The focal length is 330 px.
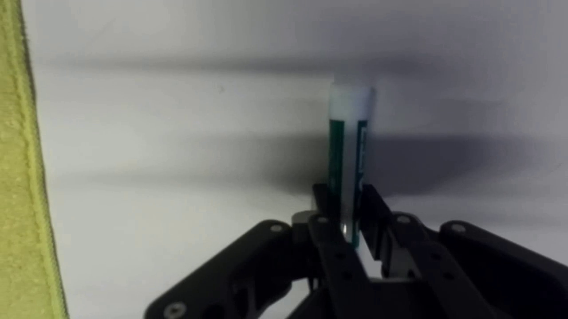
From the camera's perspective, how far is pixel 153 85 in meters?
0.162

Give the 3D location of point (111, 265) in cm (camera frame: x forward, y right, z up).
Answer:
(18.9, -10.2, -6.0)

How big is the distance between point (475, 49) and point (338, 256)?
0.127 metres

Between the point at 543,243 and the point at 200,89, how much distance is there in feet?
0.683

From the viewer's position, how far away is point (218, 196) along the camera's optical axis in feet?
0.583

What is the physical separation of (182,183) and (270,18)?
0.096 meters

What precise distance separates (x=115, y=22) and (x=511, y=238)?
0.238 m

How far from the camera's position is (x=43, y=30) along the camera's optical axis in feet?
0.509

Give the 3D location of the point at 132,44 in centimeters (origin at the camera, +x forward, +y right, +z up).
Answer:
(15.7, -7.4, 5.6)

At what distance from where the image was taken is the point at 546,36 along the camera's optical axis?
0.510 feet

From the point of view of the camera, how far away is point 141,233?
183mm

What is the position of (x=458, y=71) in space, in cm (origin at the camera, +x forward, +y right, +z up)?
(16.0, 8.4, 4.4)

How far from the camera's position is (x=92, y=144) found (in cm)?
17.0

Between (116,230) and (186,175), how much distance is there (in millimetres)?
52

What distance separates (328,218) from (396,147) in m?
0.066

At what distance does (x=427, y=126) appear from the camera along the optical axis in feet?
0.551

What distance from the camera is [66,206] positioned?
0.179 m

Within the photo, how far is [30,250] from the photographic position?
0.182m
